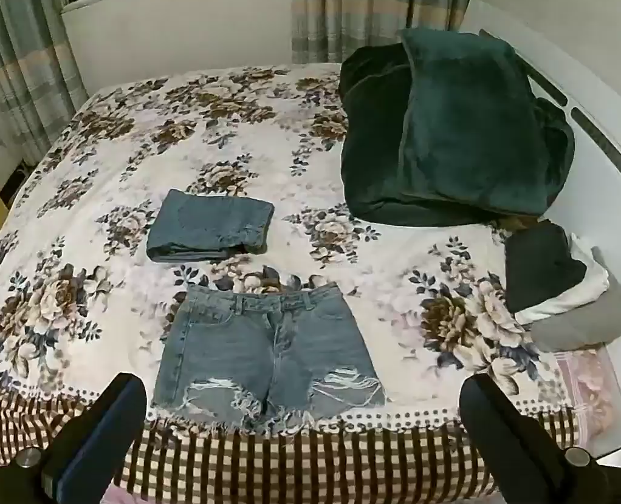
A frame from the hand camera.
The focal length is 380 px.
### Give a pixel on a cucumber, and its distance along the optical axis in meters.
No cucumber in view, so I can't say.

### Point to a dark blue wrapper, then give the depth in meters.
I can't find the dark blue wrapper in this picture.

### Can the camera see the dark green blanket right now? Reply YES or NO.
YES

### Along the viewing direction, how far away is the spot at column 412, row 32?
1.122 metres

